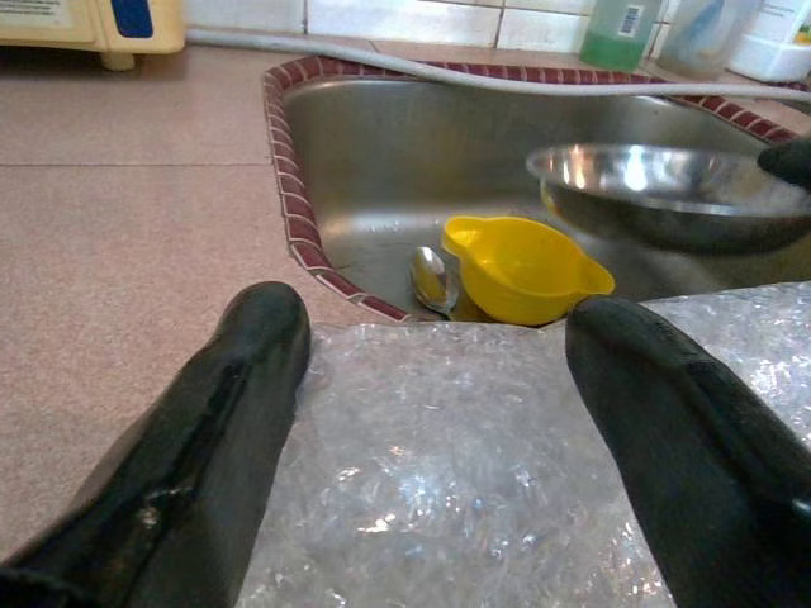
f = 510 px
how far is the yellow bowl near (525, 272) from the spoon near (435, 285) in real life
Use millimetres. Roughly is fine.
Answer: about 72 millimetres
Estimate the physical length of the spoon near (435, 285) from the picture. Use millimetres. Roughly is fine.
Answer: about 53 millimetres
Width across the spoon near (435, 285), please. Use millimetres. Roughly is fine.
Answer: about 34 millimetres
